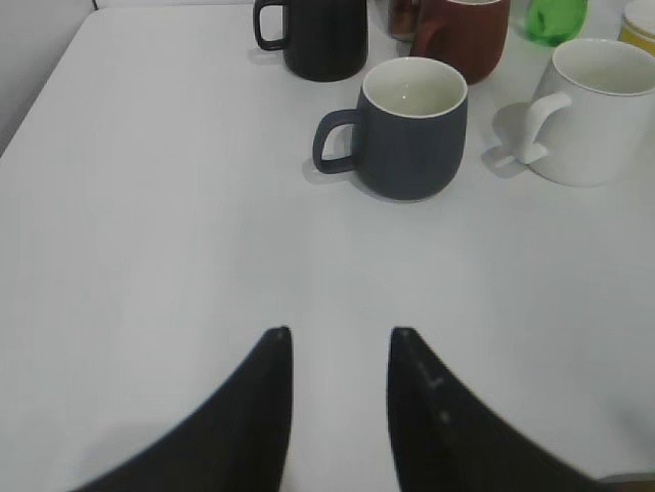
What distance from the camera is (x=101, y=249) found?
364 millimetres

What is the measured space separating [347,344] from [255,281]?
0.257ft

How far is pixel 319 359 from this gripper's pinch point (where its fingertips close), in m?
0.188

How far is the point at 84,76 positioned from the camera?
0.524m

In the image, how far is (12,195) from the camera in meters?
0.402

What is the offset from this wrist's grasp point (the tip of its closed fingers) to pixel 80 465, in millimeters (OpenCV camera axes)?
(-131, 91, 144)

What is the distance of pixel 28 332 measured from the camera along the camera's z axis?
31.8 centimetres

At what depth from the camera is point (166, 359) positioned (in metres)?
0.304

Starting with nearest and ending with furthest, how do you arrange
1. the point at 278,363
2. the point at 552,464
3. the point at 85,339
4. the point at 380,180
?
1. the point at 552,464
2. the point at 278,363
3. the point at 85,339
4. the point at 380,180

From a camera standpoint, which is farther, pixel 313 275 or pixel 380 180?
pixel 380 180

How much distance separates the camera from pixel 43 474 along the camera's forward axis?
0.261 metres

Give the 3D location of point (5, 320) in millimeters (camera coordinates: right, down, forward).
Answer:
(-205, 58, 324)

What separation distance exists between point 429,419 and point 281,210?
317 millimetres

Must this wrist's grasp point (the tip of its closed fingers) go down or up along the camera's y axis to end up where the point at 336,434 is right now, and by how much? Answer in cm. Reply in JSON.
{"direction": "down", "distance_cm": 7.8}

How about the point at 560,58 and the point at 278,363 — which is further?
the point at 560,58

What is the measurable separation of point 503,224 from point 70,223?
1.062ft

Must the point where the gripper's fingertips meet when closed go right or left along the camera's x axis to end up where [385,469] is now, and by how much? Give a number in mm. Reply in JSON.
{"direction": "right", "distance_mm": 27}

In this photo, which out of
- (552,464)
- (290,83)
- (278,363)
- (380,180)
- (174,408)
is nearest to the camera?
(552,464)

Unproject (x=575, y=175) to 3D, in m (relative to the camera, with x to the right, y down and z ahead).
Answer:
(0.194, -0.042, 0.396)

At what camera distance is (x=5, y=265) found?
13.94 inches

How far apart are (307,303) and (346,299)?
0.084 feet

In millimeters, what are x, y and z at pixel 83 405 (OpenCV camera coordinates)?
(-137, 99, 286)

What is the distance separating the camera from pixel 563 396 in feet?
0.935

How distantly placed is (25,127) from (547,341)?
46.6 centimetres

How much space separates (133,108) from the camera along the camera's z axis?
19.12 inches

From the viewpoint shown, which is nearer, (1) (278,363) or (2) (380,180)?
(1) (278,363)

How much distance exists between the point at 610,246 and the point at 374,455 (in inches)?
8.92
